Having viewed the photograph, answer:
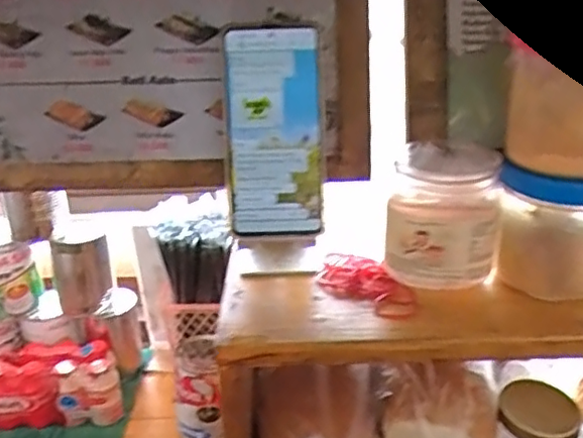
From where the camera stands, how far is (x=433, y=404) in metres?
0.458

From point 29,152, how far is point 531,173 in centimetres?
38.3

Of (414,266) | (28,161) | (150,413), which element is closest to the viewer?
(414,266)

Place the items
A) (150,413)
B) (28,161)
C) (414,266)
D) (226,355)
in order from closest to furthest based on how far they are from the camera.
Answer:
1. (226,355)
2. (414,266)
3. (28,161)
4. (150,413)

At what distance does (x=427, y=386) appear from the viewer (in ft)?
1.540

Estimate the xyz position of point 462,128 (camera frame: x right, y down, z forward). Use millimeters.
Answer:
(132, -70, 469)

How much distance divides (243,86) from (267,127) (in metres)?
0.035

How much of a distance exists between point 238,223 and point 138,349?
402 mm

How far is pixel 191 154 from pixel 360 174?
0.136 meters

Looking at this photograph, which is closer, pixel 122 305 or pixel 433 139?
pixel 433 139

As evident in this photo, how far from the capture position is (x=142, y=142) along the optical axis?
47.6cm

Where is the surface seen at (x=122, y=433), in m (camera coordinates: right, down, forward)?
(-0.197, 0.249, 0.704)

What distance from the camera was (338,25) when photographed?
1.551 feet

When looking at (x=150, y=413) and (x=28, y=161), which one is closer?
(x=28, y=161)

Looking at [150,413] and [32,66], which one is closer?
[32,66]

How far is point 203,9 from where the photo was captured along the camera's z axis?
0.467m

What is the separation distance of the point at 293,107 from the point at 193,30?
103mm

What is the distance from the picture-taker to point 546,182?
1.351ft

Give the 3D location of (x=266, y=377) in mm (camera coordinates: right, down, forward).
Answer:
(-21, 133, 506)

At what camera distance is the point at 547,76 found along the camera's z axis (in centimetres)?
37.3

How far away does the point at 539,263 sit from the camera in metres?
0.428

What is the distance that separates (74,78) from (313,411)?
0.321 metres

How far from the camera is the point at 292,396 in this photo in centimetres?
48.3
